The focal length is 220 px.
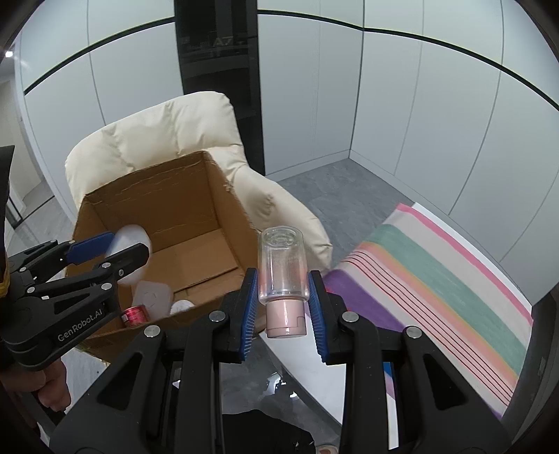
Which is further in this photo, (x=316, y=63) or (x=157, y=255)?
(x=316, y=63)

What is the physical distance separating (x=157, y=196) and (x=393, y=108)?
4.513ft

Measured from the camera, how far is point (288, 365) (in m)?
0.291

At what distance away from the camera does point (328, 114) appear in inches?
50.47

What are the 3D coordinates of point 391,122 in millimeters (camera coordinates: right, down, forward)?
(720, -646, 1169)

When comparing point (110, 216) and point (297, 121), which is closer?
point (110, 216)

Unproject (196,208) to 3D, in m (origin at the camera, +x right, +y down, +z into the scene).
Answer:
(-0.194, -0.029, 0.466)

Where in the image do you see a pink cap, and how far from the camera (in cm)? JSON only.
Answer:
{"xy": [286, 318], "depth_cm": 11.3}

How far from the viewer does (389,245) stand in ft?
1.469

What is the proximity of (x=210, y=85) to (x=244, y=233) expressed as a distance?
0.853 m

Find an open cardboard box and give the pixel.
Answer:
[217, 196]

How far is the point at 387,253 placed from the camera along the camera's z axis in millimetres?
434

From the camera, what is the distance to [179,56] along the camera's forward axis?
0.636m

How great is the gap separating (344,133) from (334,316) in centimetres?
161.7

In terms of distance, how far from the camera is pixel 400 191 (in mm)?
1349

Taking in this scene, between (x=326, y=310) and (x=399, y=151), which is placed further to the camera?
(x=399, y=151)

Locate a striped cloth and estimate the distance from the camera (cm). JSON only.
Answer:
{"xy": [437, 286], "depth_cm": 37.0}

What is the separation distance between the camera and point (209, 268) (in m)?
0.452

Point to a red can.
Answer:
[135,314]

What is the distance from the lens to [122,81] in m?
0.508

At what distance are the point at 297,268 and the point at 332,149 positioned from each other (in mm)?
1534

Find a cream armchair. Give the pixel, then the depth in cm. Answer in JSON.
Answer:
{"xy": [168, 129], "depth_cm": 49.4}
